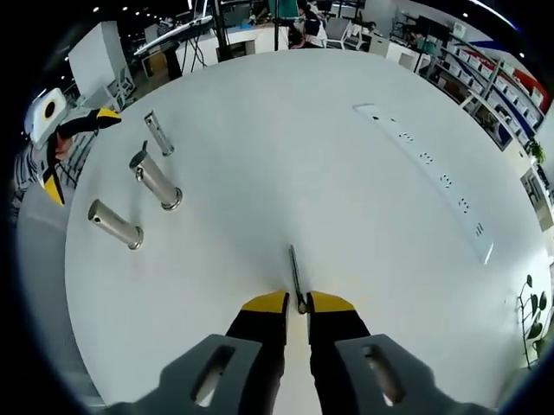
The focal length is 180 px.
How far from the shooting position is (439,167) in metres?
0.190

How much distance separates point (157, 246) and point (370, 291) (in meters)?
0.188

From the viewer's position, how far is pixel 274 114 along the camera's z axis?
224 mm

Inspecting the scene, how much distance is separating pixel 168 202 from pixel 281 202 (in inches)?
4.27

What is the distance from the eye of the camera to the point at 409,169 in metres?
0.183

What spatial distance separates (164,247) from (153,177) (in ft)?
0.209

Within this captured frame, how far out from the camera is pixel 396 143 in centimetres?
20.5

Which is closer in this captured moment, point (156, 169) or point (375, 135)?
point (156, 169)

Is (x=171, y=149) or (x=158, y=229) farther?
(x=171, y=149)

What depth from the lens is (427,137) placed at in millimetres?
221

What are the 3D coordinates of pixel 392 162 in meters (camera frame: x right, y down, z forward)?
(0.123, -0.059, 0.187)

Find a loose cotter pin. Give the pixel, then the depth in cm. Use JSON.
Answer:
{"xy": [294, 272], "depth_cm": 13.0}

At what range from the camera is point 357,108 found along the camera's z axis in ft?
0.791

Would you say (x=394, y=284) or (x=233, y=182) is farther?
(x=233, y=182)

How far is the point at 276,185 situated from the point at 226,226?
2.30 inches

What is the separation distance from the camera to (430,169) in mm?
186

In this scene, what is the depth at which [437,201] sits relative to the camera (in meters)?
0.163

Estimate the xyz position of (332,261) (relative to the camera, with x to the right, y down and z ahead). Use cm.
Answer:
(3.4, 3.8, 13.5)
